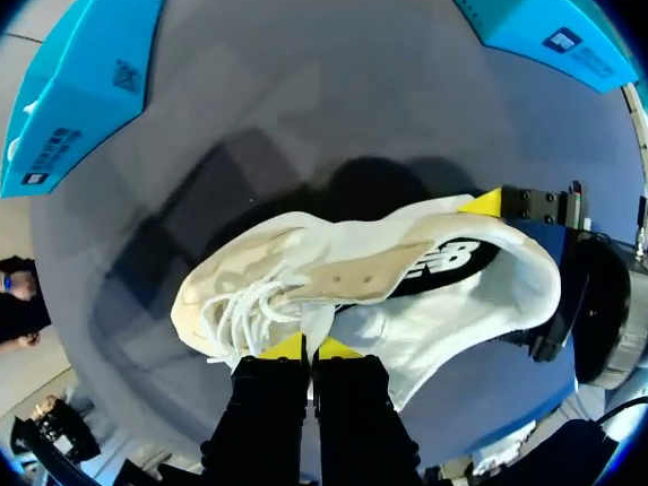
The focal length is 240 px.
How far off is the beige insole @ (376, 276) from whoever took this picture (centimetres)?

roughly 10.1 centimetres

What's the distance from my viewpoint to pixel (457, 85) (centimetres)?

roughly 17.0 centimetres

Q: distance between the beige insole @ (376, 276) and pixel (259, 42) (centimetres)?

roughly 25.0 centimetres

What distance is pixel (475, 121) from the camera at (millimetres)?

roughly 175 millimetres

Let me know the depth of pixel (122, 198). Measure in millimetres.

roughly 211 millimetres

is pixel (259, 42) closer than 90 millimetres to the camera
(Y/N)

N

